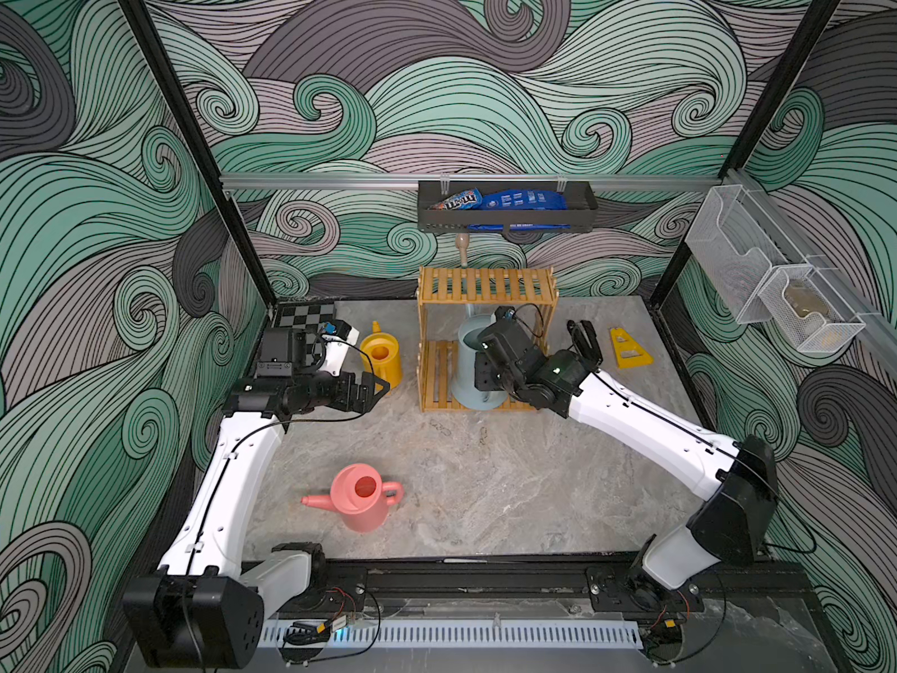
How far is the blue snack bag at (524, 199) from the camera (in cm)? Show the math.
Actual size ~ 19.9 cm
Edges: (482, 199), (567, 199)
Apparent size = 567 - 482 = 85 px
Focal length ~ 410 px
Distance from the camera = focal length * actual size / apparent size = 410 * 19.9 / 85 = 96.0 cm
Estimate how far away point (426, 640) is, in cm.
70.1
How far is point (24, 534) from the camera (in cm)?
54.3
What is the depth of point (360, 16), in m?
0.749
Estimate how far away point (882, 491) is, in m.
0.636
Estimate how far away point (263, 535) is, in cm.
81.0
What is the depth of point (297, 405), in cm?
56.7
